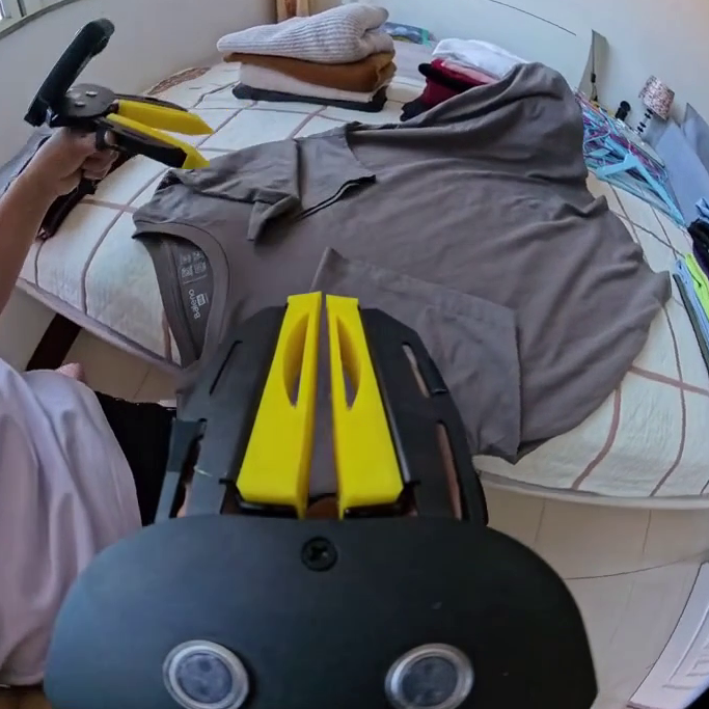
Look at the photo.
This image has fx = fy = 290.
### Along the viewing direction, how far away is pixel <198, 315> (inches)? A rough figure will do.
about 12 in

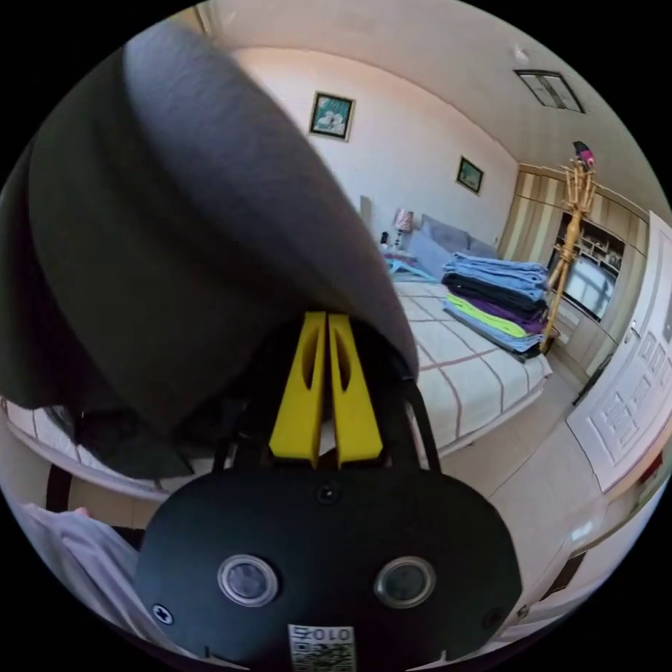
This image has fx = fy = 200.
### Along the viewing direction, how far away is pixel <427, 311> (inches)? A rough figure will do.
about 30 in

